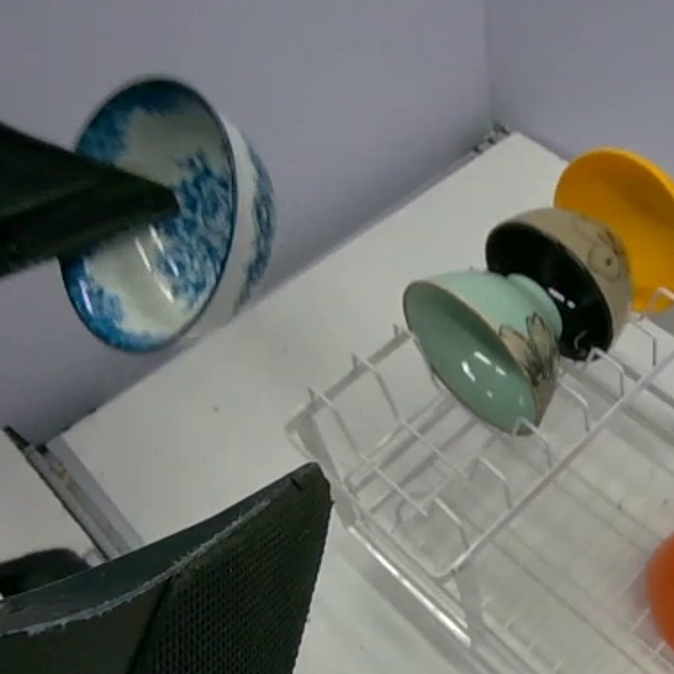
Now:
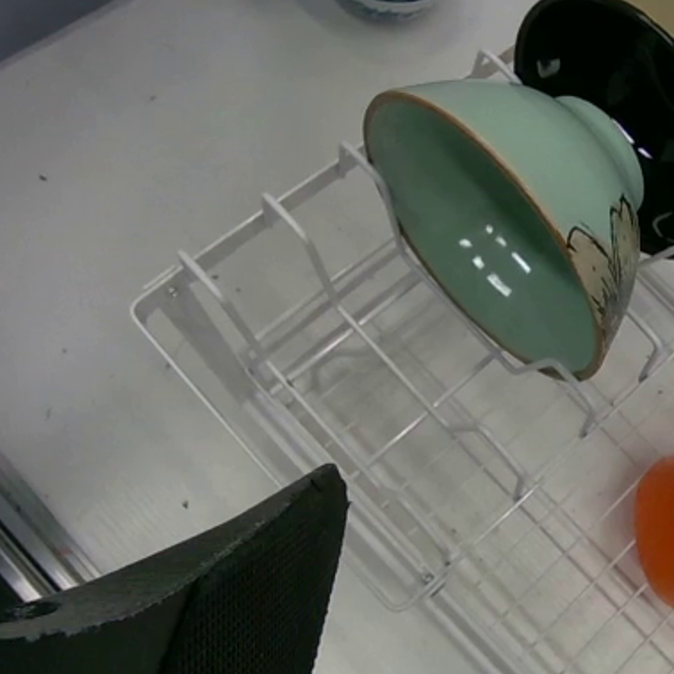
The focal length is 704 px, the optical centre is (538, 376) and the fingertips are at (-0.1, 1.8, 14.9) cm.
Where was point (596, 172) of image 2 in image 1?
[518, 302]
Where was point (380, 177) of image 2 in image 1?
[416, 337]
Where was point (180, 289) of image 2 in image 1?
[309, 419]
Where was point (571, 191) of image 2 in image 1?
[503, 311]
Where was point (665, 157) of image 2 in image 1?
[583, 304]
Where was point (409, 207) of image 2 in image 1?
[435, 354]
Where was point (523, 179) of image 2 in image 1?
[473, 306]
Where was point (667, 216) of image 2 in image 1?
[584, 334]
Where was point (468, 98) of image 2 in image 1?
[447, 278]
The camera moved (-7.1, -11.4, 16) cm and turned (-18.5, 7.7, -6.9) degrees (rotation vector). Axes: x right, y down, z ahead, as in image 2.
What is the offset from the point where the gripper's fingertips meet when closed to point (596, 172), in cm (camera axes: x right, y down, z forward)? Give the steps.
In image 1: (518, 302)
Lens distortion: small
Without the rotation = (518, 302) rotated by (18.5, -7.7, 6.9) degrees = (440, 44)
Shift in x = 440 - 596 = -156 px
Pixels from centre = 440 - 538 = -98 px
Depth = (focal length * move right - pixels from centre * move ahead) / shift = (704 * (-7.1) - (-98) * 16) / (-156) = (-4998.4 - (-1568)) / (-156) = -3430.4 / (-156) = 22.0 cm
Right of the camera = (x - centre x) * depth / focal length = (596 - 538) * 22.0 / 704 = 1.8 cm
Down from the camera = (y - centre y) * depth / focal length = (172 - 376) * 22.0 / 704 = -6.4 cm
Offset = (right, down, depth) - fingertips = (1.8, -6.4, 22.0) - (-0.1, 1.8, 14.9) = (1.9, -8.2, 7.1) cm
Would the fingertips close on that exact spot? no
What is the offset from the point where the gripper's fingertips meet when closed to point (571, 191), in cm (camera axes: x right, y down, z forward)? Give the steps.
In image 1: (503, 311)
Lens distortion: small
Without the rotation = (503, 311) rotated by (18.5, -7.7, 6.9) degrees = (423, 52)
Shift in x = 423 - 571 = -148 px
Pixels from centre = 423 - 538 = -115 px
Depth = (focal length * move right - pixels from centre * move ahead) / shift = (704 * (-7.1) - (-115) * 16) / (-148) = (-4998.4 - (-1840)) / (-148) = -3158.4 / (-148) = 21.3 cm
Right of the camera = (x - centre x) * depth / focal length = (571 - 538) * 21.3 / 704 = 1.0 cm
Down from the camera = (y - centre y) * depth / focal length = (191 - 376) * 21.3 / 704 = -5.6 cm
Offset = (right, down, depth) - fingertips = (1.0, -5.6, 21.3) - (-0.1, 1.8, 14.9) = (1.1, -7.4, 6.4) cm
Would the fingertips close on that exact spot? no
